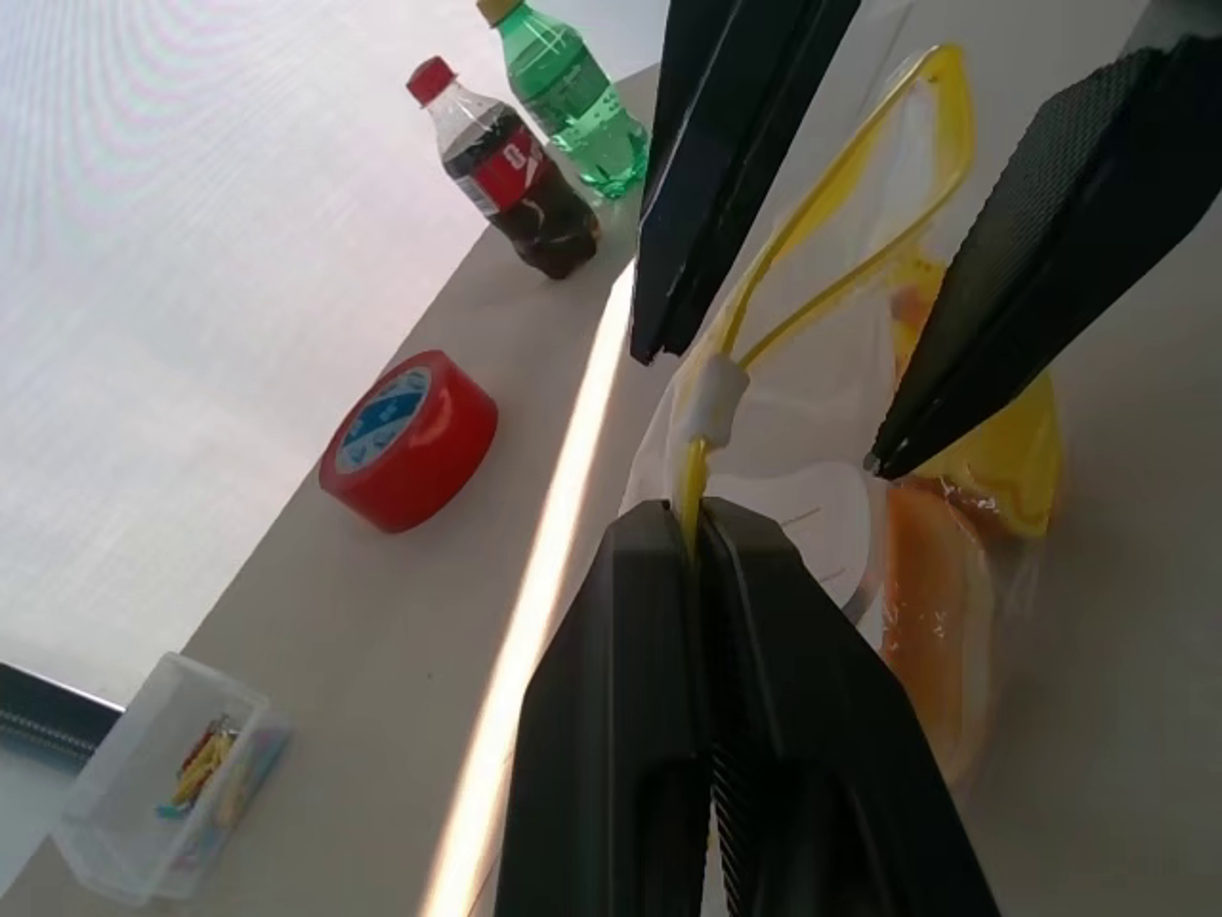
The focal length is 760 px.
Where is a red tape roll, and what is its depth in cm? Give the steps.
Location: (413, 440)
Endpoints: (349, 505), (473, 381)
Span in pixels = sqrt((473 - 349)**2 + (505 - 381)**2) = 175 px
Physical span ~ 10.5 cm
Distance = focal length * physical span / span in pixels = 760 * 10.5 / 175 = 45.6 cm
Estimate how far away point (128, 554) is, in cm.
73.1
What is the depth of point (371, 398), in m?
0.51
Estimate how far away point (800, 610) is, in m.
0.07
